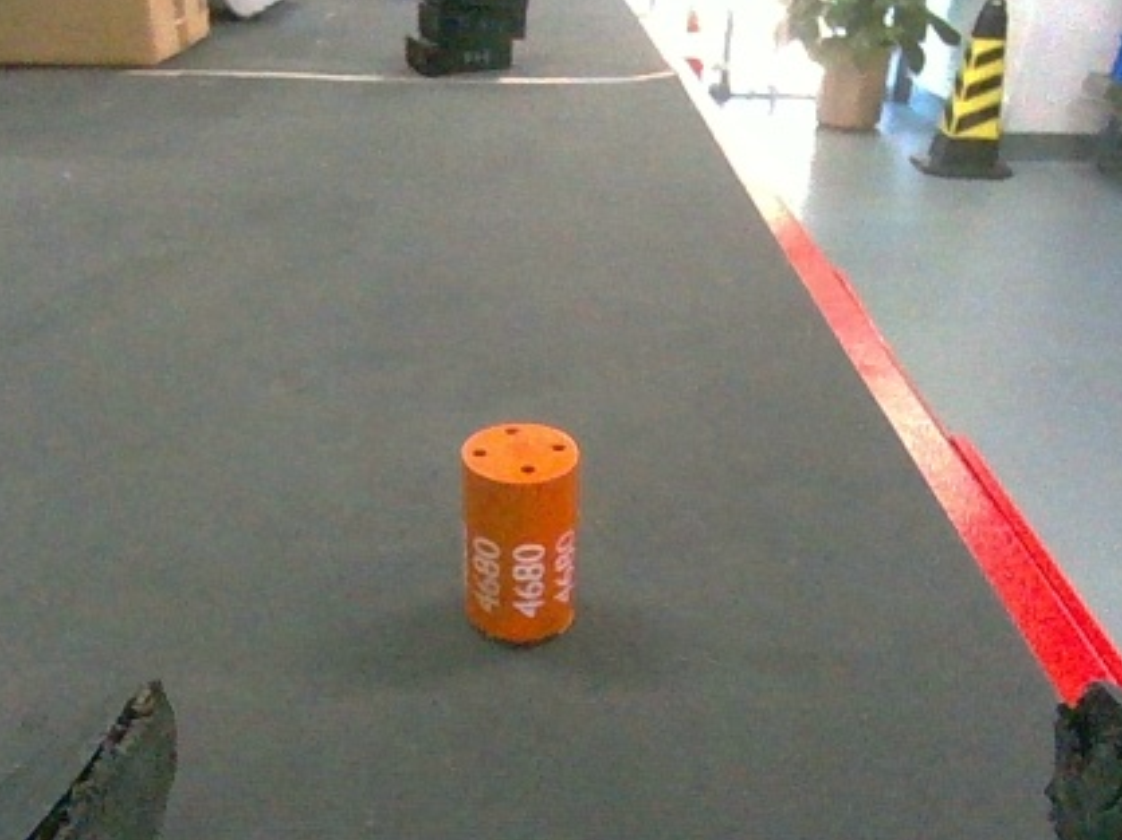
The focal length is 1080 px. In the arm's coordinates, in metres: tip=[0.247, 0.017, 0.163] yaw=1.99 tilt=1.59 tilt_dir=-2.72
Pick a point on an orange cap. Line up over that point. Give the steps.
Orange cap: at (519, 532)
Spot straight below the gripper: below the image
Offset right in the image ≈ -0.007 m
Offset up in the image ≈ 0.268 m
Image right, in the arm's axes = (cos(yaw), sin(yaw)) = (cos(1.99), sin(1.99)) = (-0.407, 0.913)
Image up, in the arm's axes = (-sin(yaw), cos(yaw)) = (-0.913, -0.407)
Move = offset right × image right + offset up × image up = -0.007 × (-0.407, 0.913) + 0.268 × (-0.913, -0.407) = (-0.242, -0.115) m
New position = tip + move = (0.247, 0.017) + (-0.242, -0.115) = (0.005, -0.098) m
Distance to move = √((-0.242)² + (-0.115)²) = 0.268 m
Lined up to begin with (within 0.02 m)? 0.268 ≥ 0.02, so no
